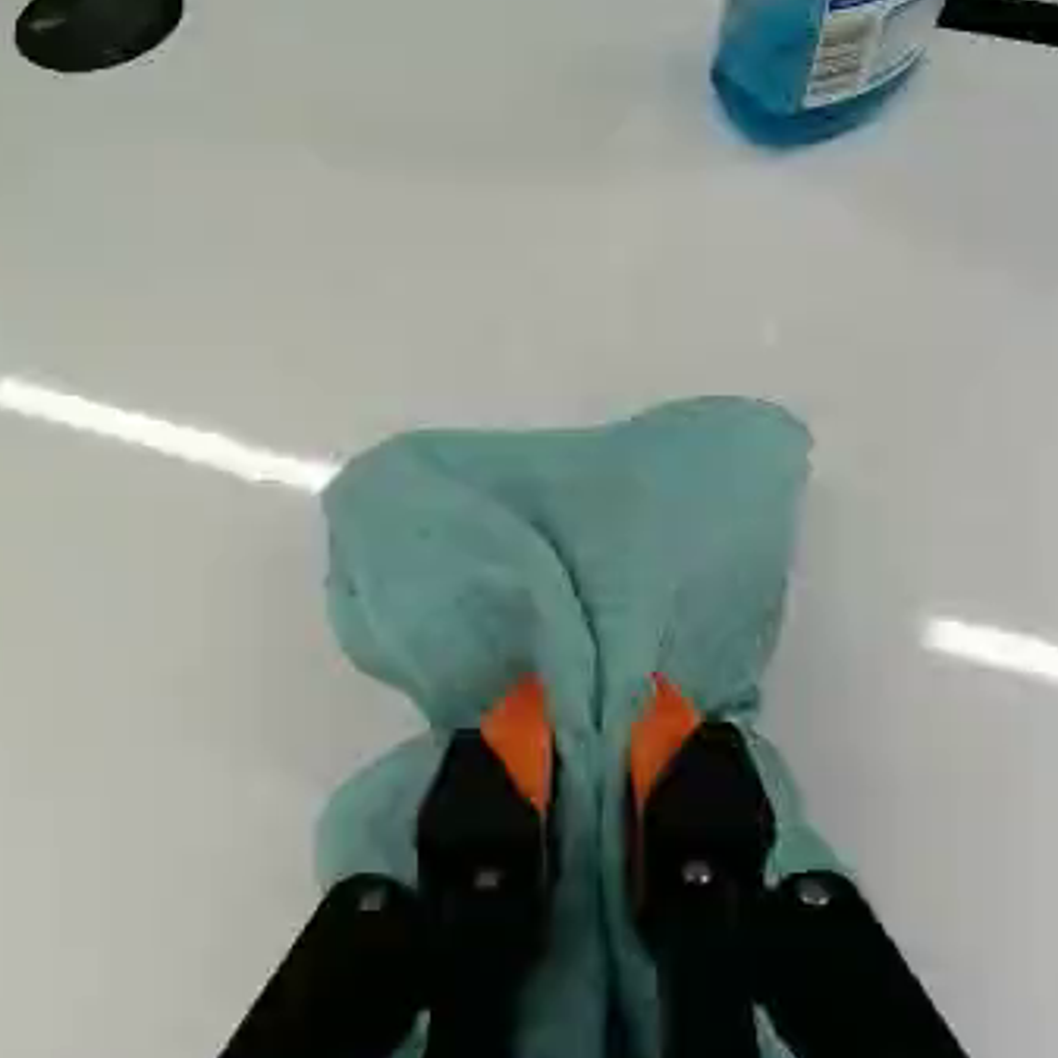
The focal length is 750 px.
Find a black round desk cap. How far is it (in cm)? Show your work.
Pixel: (105, 14)
Edge pixels: (17, 18), (180, 18)
Size in the image = 180 − 17 = 163 px
Physical size ≈ 9.1 cm
Distance = focal length × physical size / size in the image = 750 × 9.1 / 163 = 41.9 cm
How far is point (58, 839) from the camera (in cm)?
24.1
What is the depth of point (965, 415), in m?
0.303
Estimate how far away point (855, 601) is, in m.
0.273
